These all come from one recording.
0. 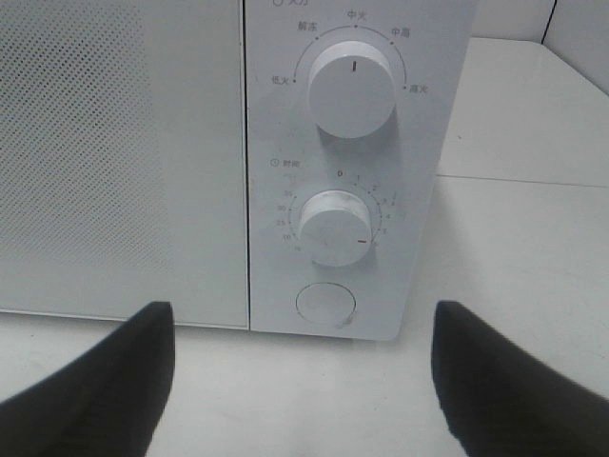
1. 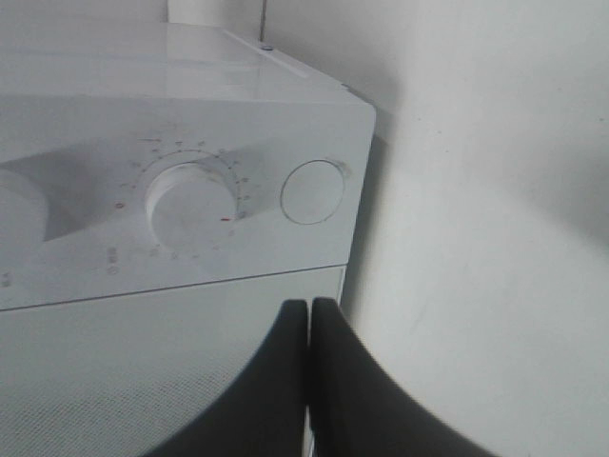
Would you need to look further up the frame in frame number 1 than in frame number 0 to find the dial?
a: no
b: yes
a
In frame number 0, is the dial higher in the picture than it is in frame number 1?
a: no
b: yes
b
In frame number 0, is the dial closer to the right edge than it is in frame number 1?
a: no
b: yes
b
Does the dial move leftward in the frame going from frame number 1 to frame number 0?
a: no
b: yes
a
